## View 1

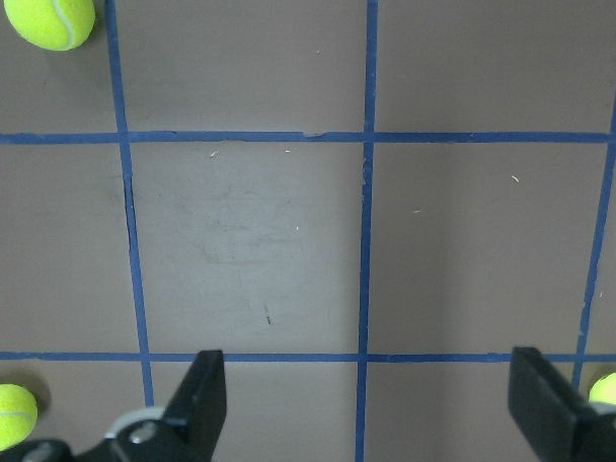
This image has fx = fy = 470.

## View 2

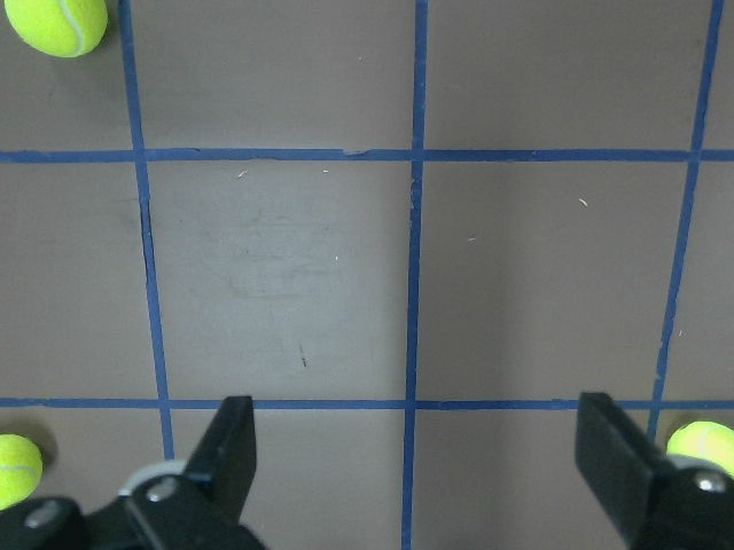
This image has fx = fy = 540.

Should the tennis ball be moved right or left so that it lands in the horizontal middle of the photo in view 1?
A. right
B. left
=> A. right
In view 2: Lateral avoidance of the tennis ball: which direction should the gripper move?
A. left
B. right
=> B. right
